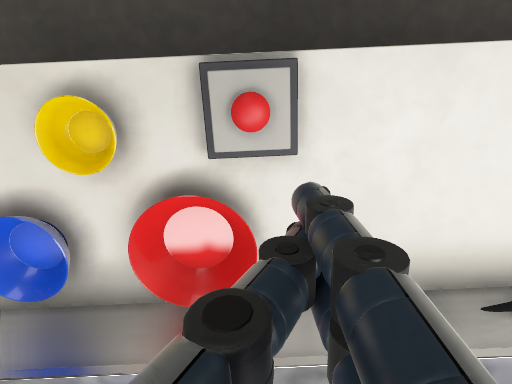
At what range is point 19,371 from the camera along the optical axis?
1.292 ft

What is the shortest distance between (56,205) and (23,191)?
0.05 m

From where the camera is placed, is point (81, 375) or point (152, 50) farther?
point (152, 50)

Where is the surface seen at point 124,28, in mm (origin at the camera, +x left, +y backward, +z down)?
(430, -1035, -534)

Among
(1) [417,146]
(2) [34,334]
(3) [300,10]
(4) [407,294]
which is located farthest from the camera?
(3) [300,10]

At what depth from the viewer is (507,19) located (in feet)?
3.41

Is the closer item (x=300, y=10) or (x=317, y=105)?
(x=317, y=105)

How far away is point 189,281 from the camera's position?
0.50m

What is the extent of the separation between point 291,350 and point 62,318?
368 millimetres

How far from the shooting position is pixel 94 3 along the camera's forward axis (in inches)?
39.73

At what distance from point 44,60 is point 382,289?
1326mm

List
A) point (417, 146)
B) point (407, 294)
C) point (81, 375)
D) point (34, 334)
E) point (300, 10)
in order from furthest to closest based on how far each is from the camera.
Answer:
point (300, 10) > point (34, 334) > point (417, 146) > point (81, 375) > point (407, 294)

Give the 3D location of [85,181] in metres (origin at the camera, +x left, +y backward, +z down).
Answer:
(0.248, -0.461, -0.015)

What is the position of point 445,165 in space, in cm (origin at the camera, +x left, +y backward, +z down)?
(-27.5, -46.0, -3.8)

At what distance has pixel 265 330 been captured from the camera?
0.07 metres

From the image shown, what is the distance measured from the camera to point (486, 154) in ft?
1.49

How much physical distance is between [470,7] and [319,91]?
97.8 cm

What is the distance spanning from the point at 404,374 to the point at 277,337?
0.116 feet

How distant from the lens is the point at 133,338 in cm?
46.2

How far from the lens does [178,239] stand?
0.49 m

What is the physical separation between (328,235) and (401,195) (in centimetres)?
43.3

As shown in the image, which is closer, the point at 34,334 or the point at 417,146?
the point at 417,146

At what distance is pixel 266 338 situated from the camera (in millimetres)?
69
